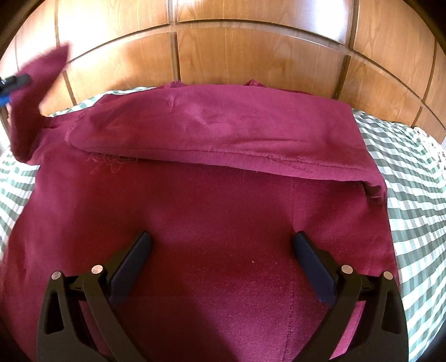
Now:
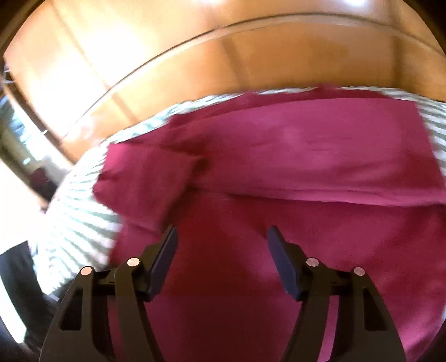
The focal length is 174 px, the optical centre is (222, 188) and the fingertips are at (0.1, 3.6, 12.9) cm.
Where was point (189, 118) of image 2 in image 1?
[115, 98]
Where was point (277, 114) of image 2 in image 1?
[189, 91]
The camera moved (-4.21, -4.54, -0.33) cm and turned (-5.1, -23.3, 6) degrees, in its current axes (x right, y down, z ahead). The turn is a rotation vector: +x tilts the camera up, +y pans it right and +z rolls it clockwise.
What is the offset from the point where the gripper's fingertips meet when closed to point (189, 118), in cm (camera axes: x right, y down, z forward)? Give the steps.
Same point in image 1: (115, 98)
Lens distortion: too large to triangulate
Depth ≈ 29.6 cm
Right of the camera ≈ -6.1 cm
Down from the camera ≈ -12.8 cm
Offset = (right, down, depth) - fingertips = (-6.1, -12.8, 29.6) - (0.1, 3.6, 12.9) = (-6.2, -16.4, 16.7) cm
Between the fingers? no
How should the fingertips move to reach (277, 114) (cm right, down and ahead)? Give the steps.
Same point in image 1: (189, 91)
Lens distortion: too large to triangulate
Depth ≈ 18.1 cm
Right of the camera ≈ 6.4 cm
Down from the camera ≈ -8.6 cm
Offset = (right, down, depth) - fingertips = (6.4, -8.6, 18.1) - (0.1, 3.6, 12.9) = (6.3, -12.2, 5.2) cm
Between the fingers? no
